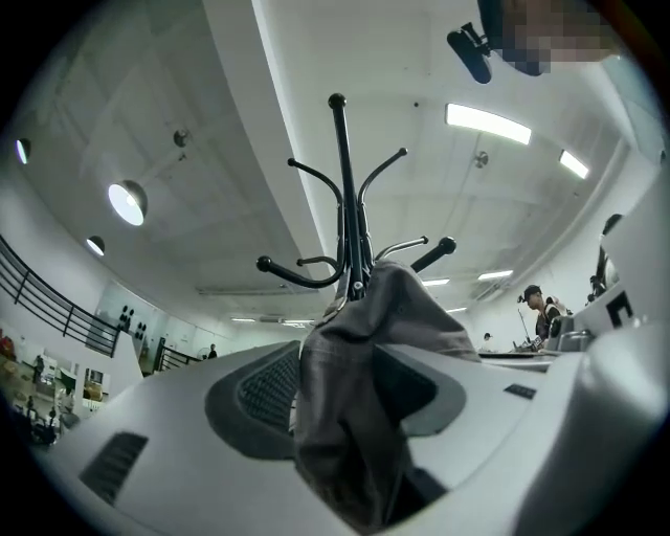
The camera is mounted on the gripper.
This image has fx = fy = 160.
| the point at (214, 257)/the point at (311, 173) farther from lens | the point at (214, 257) |
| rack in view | true |
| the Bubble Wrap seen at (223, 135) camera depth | Bubble Wrap not found |
